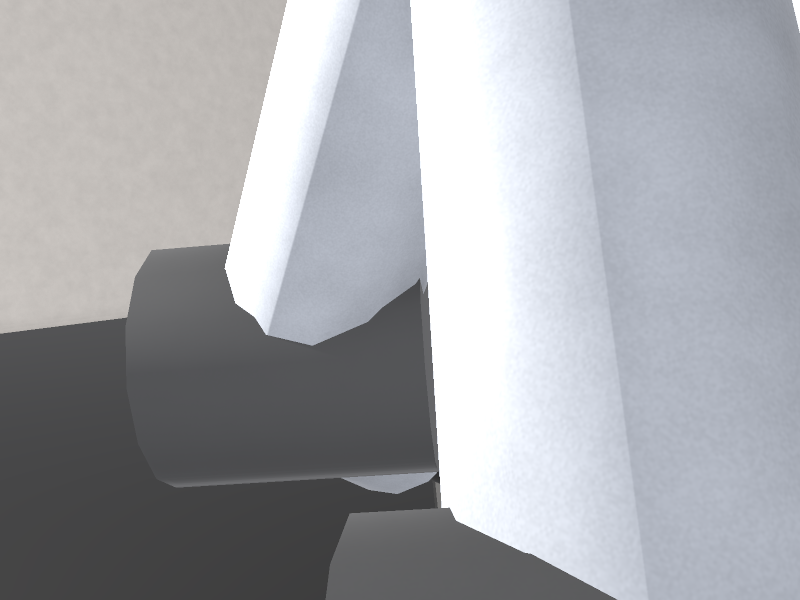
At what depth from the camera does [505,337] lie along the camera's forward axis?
127 mm

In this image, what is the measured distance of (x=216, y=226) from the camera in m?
4.075

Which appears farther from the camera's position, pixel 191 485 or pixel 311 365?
pixel 191 485

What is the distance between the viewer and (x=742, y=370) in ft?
0.371

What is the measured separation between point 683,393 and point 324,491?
0.740 m

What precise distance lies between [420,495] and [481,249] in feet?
2.225

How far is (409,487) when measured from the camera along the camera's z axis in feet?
1.186

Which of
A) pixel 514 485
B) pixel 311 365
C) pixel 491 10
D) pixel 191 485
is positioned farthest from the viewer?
pixel 191 485

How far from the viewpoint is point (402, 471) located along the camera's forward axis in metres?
0.319

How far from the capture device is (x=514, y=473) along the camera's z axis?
0.121 meters

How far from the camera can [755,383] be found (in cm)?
11.3

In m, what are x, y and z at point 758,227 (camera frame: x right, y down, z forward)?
(0.052, -0.010, 0.122)

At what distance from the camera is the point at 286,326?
28.6 centimetres

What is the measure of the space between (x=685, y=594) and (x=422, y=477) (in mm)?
254

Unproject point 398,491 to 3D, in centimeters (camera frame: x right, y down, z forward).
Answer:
(-0.1, 8.2, 36.4)

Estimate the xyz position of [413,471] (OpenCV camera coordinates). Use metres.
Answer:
(0.005, 0.065, 0.320)

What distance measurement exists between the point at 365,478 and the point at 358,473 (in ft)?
0.101

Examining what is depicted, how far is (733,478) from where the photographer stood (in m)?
0.109

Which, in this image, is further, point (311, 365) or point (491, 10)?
point (311, 365)

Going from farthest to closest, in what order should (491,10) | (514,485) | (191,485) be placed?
(191,485), (491,10), (514,485)

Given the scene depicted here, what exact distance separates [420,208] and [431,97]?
0.375ft

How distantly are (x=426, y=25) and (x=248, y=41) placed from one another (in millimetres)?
4298

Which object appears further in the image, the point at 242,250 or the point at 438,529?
the point at 242,250
